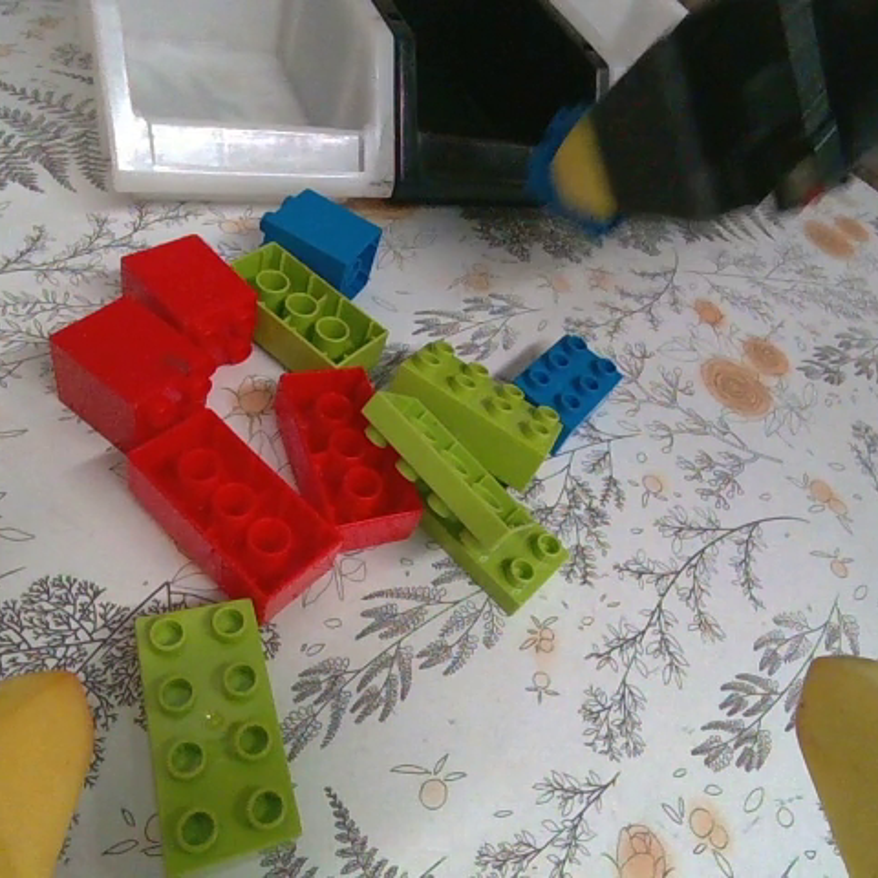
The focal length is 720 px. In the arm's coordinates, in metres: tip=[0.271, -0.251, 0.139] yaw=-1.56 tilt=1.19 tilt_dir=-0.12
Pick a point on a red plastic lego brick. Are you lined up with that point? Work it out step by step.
Red plastic lego brick: pixel (229, 511)
Spot straight below the gripper: (305, 872)
Offset right in the image ≈ -0.036 m
Offset up in the image ≈ 0.090 m
Image right, in the arm's axes = (cos(yaw), sin(yaw)) = (cos(-1.56), sin(-1.56)) = (0.011, -1.000)
Image up, in the arm's axes = (-sin(yaw), cos(yaw)) = (1.000, 0.011)
Move = offset right · image right + offset up · image up = -0.036 · (0.011, -1.000) + 0.090 · (1.000, 0.011) = (0.090, 0.037) m
New position = tip + move = (0.271, -0.251) + (0.090, 0.037) = (0.361, -0.214) m
Distance to move = √(0.090² + 0.037²) = 0.097 m
Lined up (within 0.02 m)? 0.097 ≥ 0.02, so no
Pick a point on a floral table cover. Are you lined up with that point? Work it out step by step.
Floral table cover: pixel (781, 494)
Spot straight below the gripper: (305, 872)
Offset right in the image ≈ 0.201 m
Offset up in the image ≈ 0.157 m
Image right, in the arm's axes = (cos(yaw), sin(yaw)) = (cos(-1.56), sin(-1.56)) = (0.011, -1.000)
Image up, in the arm's axes = (-sin(yaw), cos(yaw)) = (1.000, 0.011)
Move = offset right · image right + offset up · image up = 0.201 · (0.011, -1.000) + 0.157 · (1.000, 0.011) = (0.159, -0.199) m
New position = tip + move = (0.271, -0.251) + (0.159, -0.199) = (0.430, -0.450) m
Distance to move = √(0.159² + (-0.199)²) = 0.255 m
Lined up (within 0.02 m)? 0.255 ≥ 0.02, so no
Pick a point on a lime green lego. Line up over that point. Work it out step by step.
Lime green lego: pixel (216, 749)
Spot straight below the gripper: (305, 872)
Offset right in the image ≈ -0.028 m
Offset up in the image ≈ 0.022 m
Image right, in the arm's axes = (cos(yaw), sin(yaw)) = (cos(-1.56), sin(-1.56)) = (0.011, -1.000)
Image up, in the arm's axes = (-sin(yaw), cos(yaw)) = (1.000, 0.011)
Move = offset right · image right + offset up · image up = -0.028 · (0.011, -1.000) + 0.022 · (1.000, 0.011) = (0.022, 0.028) m
New position = tip + move = (0.271, -0.251) + (0.022, 0.028) = (0.293, -0.223) m
Distance to move = √(0.022² + 0.028²) = 0.036 m
Already lined up (within 0.02 m)? 0.036 ≥ 0.02, so no
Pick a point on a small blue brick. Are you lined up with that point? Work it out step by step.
Small blue brick: pixel (322, 233)
Spot straight below the gripper: (305, 872)
Offset right in the image ≈ -0.023 m (measured in the arm's xy plane; from this camera angle, the point appears right of the landing spot)
Offset up in the image ≈ 0.219 m
Image right, in the arm's axes = (cos(yaw), sin(yaw)) = (cos(-1.56), sin(-1.56)) = (0.011, -1.000)
Image up, in the arm's axes = (-sin(yaw), cos(yaw)) = (1.000, 0.011)
Move = offset right · image right + offset up · image up = -0.023 · (0.011, -1.000) + 0.219 · (1.000, 0.011) = (0.219, 0.025) m
New position = tip + move = (0.271, -0.251) + (0.219, 0.025) = (0.490, -0.226) m
Distance to move = √(0.219² + 0.025²) = 0.220 m
Lined up (within 0.02 m)? 0.220 ≥ 0.02, so no
